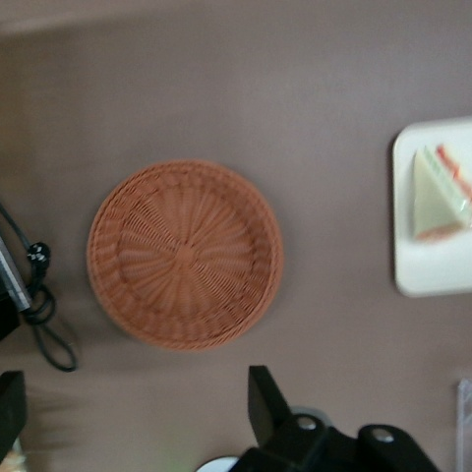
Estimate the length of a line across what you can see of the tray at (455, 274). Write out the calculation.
Physical span ≈ 27.5 cm
Opposite edges: (447, 119), (447, 293)
Span in pixels = 293 − 119 = 174 px
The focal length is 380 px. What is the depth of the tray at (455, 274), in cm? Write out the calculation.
Distance from the camera = focal length × physical span / span in pixels = 380 × 27.5 / 174 = 60.1 cm
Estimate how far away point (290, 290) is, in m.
0.63
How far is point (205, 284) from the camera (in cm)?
61.8
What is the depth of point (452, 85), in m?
0.56
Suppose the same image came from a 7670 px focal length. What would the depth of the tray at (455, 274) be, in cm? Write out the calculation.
Distance from the camera = focal length × physical span / span in pixels = 7670 × 27.5 / 174 = 1212.2 cm
